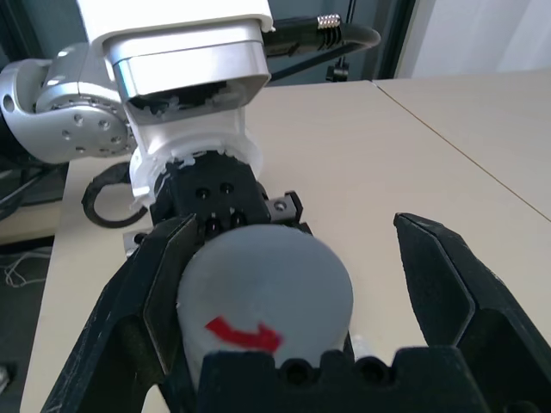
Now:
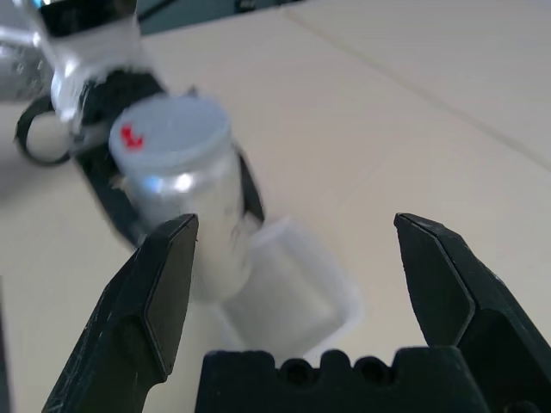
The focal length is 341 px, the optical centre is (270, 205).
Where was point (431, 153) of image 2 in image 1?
[539, 268]
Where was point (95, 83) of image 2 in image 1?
[181, 165]
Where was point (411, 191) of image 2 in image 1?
hidden
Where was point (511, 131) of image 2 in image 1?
out of view
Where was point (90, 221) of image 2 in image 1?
hidden
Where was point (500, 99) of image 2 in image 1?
out of view
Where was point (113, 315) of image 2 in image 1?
on the gripper
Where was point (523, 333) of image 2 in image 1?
on the gripper
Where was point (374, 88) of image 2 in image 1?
[471, 174]
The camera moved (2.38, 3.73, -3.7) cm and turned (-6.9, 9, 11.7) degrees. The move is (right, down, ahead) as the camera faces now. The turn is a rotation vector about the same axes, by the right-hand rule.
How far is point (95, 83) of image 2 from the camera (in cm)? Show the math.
Match in image 1: (181, 165)
Lens distortion: small
Without the rotation = (181, 165) rotated by (6.9, -9, -11.7) degrees = (107, 145)
Shift in y = 145 - 83 = 62 px
Pixels from centre = 145 - 205 = -60 px
Depth = (focal length * move down - pixels from centre * move ahead) / shift = (341 * 3.73 - (-60) * (-3.7)) / 62 = (1271.93 - 222) / 62 = 1049.93 / 62 = 16.9 cm
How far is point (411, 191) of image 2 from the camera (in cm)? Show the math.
Match in image 1: hidden, so can't triangulate
Estimated depth ≈ 41.9 cm
